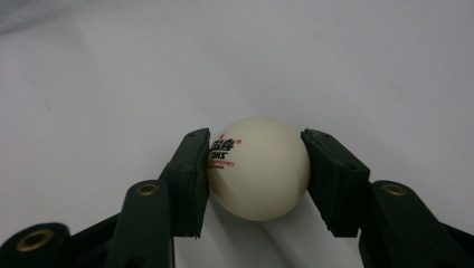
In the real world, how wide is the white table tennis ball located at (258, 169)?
About 3.2 cm, judging by the image.
